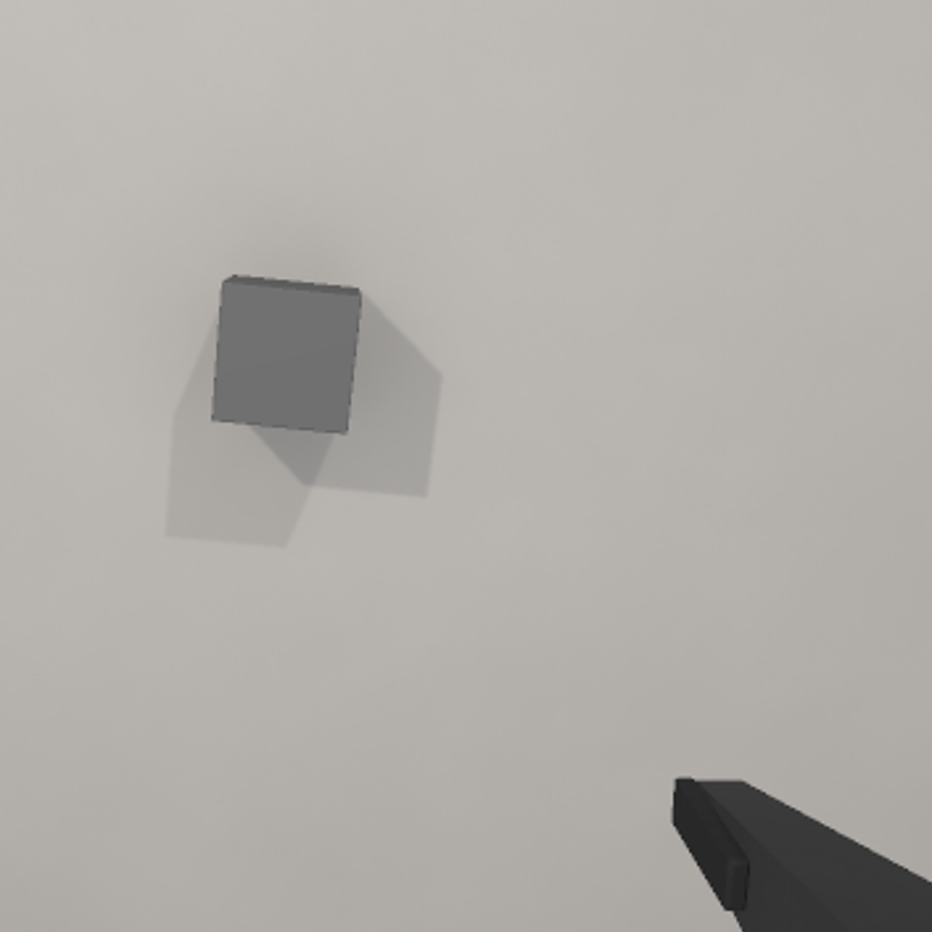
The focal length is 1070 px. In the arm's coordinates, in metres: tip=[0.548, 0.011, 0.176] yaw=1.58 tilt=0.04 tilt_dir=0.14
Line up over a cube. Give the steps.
Cube: at (286, 355)
Spot straight below the gripper: (330, 503)
Offset right in the image: about -0.011 m
Offset up in the image: about 0.041 m
Image right, in the arm's axes = (cos(yaw), sin(yaw)) = (cos(1.58), sin(1.58)) = (-0.009, 1.000)
Image up, in the arm's axes = (-sin(yaw), cos(yaw)) = (-1.000, -0.009)
Move = offset right * image right + offset up * image up = -0.011 * (-0.009, 1.000) + 0.041 * (-1.000, -0.009) = (-0.041, -0.011) m
Goal = tip + move = (0.548, 0.011) + (-0.041, -0.011) = (0.507, 0.000) m
Length of the move = sqrt((-0.041)^2 + (-0.011)^2) = 0.042 m
Lined up to begin with (within 0.02 m)? 0.042 >= 0.02, so no
